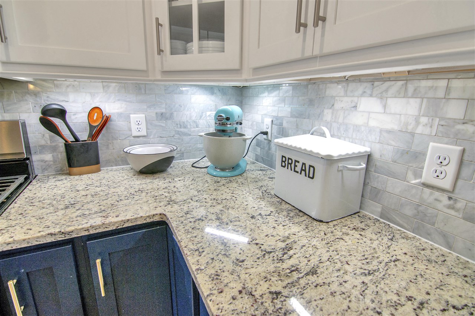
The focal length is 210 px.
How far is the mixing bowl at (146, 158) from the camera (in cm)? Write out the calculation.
Opposite edges: (122, 150), (176, 150)
Physical span ~ 29.3 cm
Apparent span = 176 - 122 = 54 px
Distance from the camera = focal length * physical span / apparent span = 210 * 29.3 / 54 = 113.9 cm
